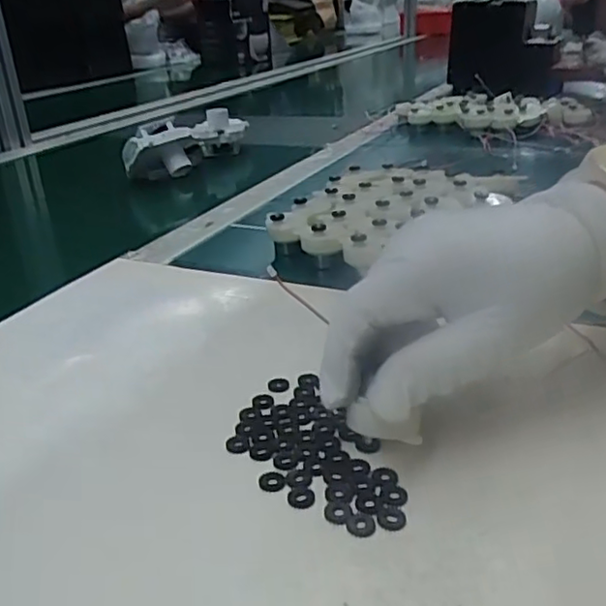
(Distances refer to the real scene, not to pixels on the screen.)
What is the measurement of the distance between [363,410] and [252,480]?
5.5 cm

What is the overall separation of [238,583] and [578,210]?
206 millimetres

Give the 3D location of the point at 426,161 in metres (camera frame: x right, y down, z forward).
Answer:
(0.132, -0.151, 0.690)

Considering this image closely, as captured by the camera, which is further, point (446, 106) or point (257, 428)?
point (446, 106)

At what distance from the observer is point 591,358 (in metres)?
0.33

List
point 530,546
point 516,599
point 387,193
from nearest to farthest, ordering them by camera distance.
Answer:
point 516,599 < point 530,546 < point 387,193

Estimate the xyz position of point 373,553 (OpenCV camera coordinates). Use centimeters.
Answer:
(2.5, 8.9, 22.7)

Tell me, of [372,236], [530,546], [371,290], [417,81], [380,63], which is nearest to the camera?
[530,546]

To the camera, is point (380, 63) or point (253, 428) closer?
point (253, 428)

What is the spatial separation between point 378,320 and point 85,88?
4.666ft

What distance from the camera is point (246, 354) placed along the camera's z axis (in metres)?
0.40

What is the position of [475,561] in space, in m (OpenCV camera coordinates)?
(0.059, 0.089, 0.219)

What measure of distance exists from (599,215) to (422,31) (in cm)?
210.2

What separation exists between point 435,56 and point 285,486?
7.472ft

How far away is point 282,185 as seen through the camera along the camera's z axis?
65.8 centimetres

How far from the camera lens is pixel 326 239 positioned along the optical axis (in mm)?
447

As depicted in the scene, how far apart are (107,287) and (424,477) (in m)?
0.28

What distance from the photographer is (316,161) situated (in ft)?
2.44

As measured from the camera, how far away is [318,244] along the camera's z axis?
447 mm

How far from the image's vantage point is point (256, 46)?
1.67m

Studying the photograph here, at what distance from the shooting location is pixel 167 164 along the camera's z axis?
0.71 m

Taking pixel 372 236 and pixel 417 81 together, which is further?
pixel 417 81

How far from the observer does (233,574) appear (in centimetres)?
22.2
